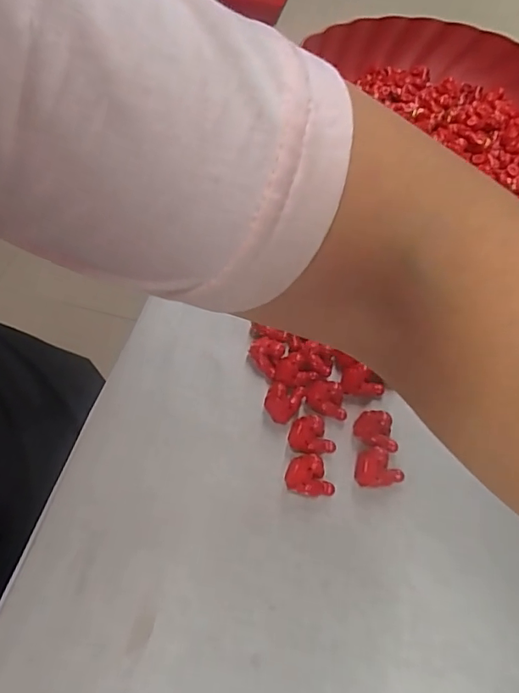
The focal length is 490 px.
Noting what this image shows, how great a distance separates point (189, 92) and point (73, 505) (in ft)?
0.65

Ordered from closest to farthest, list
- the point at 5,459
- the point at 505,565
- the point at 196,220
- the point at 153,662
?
1. the point at 196,220
2. the point at 153,662
3. the point at 505,565
4. the point at 5,459

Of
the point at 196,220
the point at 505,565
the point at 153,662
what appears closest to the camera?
the point at 196,220

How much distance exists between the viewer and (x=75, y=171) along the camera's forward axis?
108 mm

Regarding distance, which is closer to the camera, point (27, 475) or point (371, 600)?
point (371, 600)

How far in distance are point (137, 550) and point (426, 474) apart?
5.76 inches

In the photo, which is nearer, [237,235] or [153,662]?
[237,235]

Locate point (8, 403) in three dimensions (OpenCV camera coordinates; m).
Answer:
(-0.158, 0.034, 0.313)

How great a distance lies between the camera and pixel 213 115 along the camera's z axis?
0.358 ft

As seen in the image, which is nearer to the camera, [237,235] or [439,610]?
[237,235]

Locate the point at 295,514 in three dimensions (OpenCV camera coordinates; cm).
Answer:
(1.7, 7.9, 25.0)

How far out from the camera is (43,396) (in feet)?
1.08

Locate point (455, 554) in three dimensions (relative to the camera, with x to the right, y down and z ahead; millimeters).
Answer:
(92, 95, 245)

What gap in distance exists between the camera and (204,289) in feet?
0.46

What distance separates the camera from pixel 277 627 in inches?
8.83

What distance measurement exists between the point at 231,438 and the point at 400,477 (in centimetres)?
8.9

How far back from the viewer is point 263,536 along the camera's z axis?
24.4 centimetres

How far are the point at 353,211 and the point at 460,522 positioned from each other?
188 mm

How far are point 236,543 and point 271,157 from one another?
7.33 inches

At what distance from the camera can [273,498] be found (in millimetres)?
253

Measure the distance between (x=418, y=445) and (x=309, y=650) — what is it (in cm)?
10.9

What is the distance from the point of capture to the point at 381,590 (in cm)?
23.6

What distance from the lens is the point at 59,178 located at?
0.11 m
